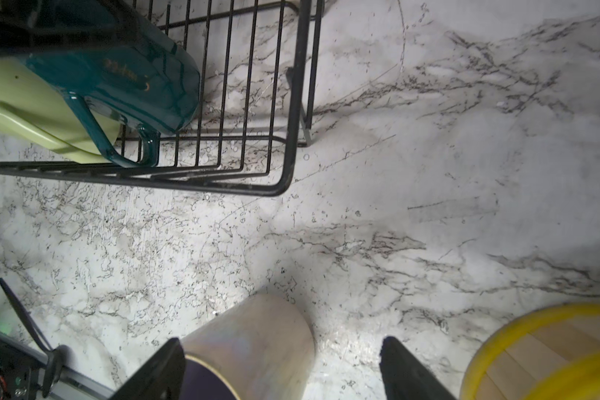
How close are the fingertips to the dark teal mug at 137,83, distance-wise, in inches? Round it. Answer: 8in, roughly.
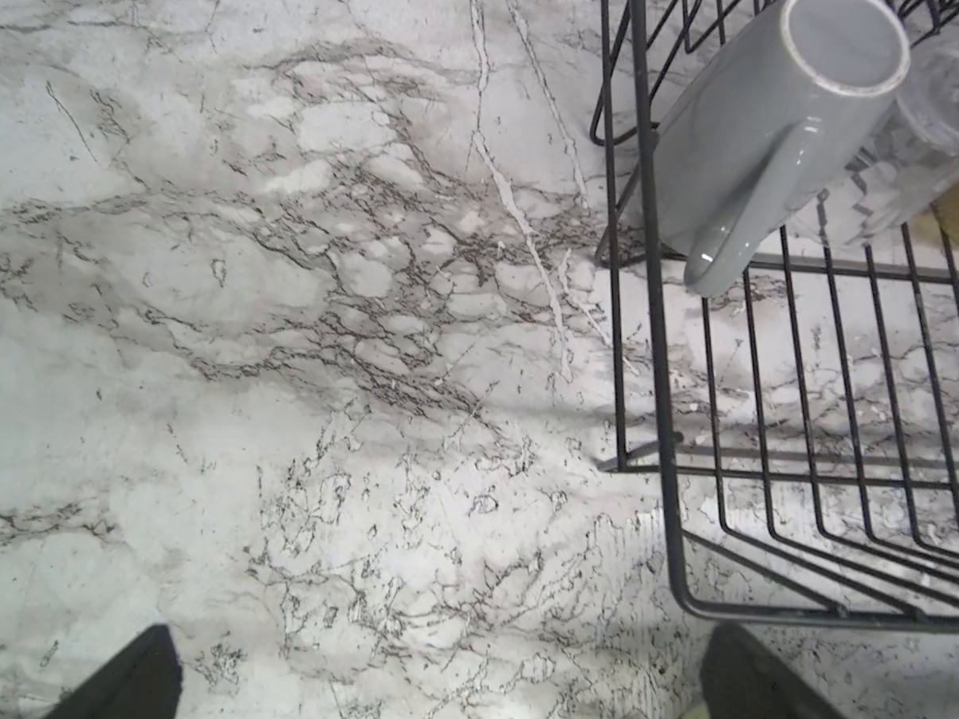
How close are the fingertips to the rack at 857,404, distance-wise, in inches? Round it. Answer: 13in, roughly.
